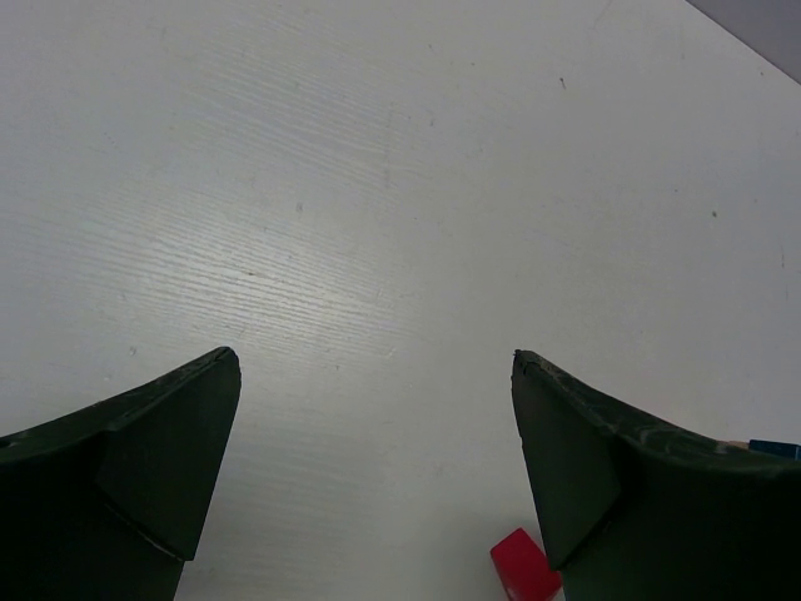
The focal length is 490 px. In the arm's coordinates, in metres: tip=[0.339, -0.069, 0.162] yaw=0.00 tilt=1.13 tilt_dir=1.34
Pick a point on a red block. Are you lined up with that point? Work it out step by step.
Red block: at (521, 564)
Where the gripper would land if it went straight down: (268, 379)
Error right in the image: about 0.167 m
Error up in the image: about -0.116 m
Image right, in the arm's axes = (cos(yaw), sin(yaw)) = (cos(0.00), sin(0.00)) = (1.000, 0.000)
Image up, in the arm's axes = (-sin(yaw), cos(yaw)) = (0.000, 1.000)
Move = error right * image right + error up * image up = 0.167 * (1.000, 0.000) + (-0.116) * (0.000, 1.000) = (0.167, -0.116) m
Goal = tip + move = (0.339, -0.069) + (0.167, -0.116) = (0.506, -0.185) m
Distance to move = sqrt(0.167^2 + (-0.116)^2) = 0.203 m
Lined up (within 0.02 m)? 0.203 >= 0.02, so no
